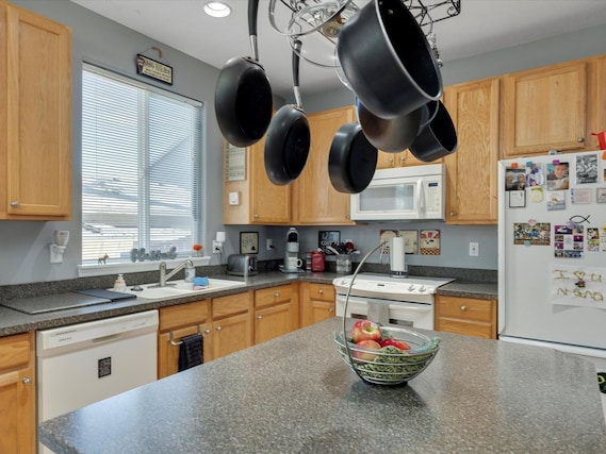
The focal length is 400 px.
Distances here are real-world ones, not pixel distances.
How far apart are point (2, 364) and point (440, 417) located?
5.58 ft

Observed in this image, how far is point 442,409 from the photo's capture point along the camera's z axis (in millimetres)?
939

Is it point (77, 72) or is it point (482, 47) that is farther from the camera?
point (482, 47)

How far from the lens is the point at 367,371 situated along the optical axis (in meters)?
1.03

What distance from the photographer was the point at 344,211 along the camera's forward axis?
11.9ft

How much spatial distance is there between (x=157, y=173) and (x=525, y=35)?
289 centimetres

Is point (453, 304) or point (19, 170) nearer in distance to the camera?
point (19, 170)

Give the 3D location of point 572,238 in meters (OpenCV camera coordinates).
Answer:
(1.46, 0.06, 2.21)

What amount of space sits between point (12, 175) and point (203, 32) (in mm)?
1623

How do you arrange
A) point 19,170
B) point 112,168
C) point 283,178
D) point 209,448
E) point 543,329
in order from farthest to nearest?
point 112,168
point 543,329
point 19,170
point 283,178
point 209,448

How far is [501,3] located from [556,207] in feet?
4.28

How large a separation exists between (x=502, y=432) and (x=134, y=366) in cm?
185

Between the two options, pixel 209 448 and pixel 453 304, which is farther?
pixel 453 304

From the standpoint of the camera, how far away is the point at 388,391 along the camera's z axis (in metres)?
1.04

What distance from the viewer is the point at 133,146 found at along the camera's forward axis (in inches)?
112

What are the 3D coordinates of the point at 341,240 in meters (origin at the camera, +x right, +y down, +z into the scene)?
(0.38, 0.14, 3.98)

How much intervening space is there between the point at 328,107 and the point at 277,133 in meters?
3.10

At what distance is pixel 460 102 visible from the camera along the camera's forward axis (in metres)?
3.02

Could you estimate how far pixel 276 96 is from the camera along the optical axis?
4098 mm

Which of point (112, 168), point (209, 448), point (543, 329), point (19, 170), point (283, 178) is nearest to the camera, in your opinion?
point (209, 448)

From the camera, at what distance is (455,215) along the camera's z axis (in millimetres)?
3041

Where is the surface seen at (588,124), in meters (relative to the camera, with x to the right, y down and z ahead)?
(1.80, -0.65, 2.58)

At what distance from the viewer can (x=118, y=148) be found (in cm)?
274
